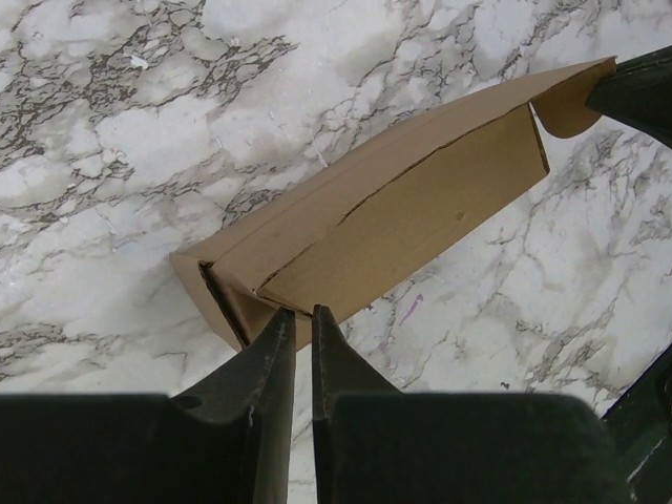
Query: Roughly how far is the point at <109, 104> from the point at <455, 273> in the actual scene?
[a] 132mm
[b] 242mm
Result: [b]
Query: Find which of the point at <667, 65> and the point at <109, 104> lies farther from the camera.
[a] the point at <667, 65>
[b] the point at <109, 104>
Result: [b]
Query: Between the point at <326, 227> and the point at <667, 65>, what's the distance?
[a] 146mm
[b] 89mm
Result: [a]
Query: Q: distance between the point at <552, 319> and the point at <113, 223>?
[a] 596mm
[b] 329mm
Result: [b]
